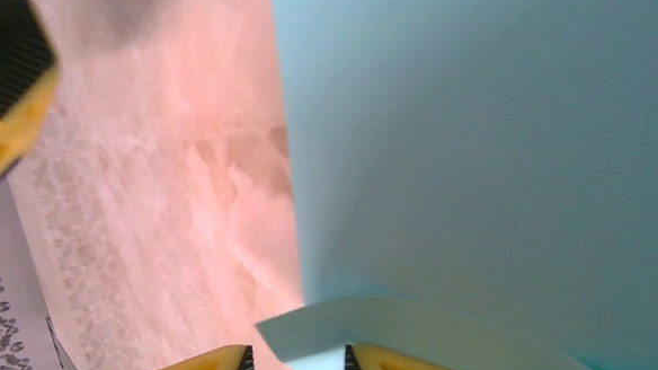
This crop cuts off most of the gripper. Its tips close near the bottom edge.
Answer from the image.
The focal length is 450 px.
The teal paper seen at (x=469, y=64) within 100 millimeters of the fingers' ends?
Yes.
